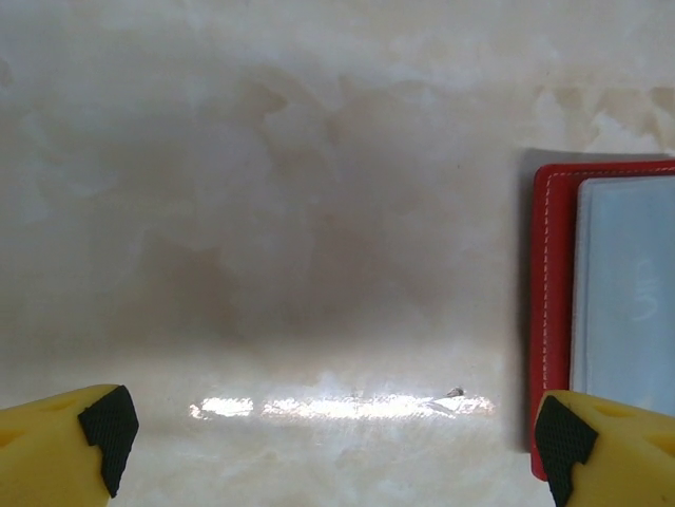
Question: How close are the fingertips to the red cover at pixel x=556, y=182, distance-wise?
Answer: 9.5 cm.

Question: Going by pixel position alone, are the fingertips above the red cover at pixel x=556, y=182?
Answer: No.

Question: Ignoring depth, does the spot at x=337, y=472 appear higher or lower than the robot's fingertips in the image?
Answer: Lower.

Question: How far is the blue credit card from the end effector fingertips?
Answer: 10.7 cm.

